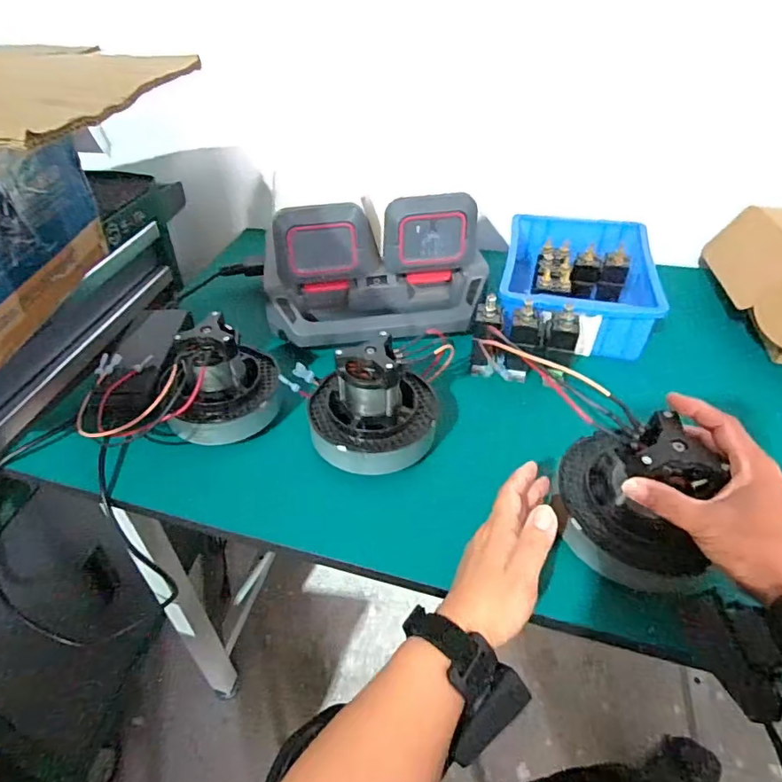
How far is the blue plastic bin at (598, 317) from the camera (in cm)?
67.7
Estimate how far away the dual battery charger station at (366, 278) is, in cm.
62.4
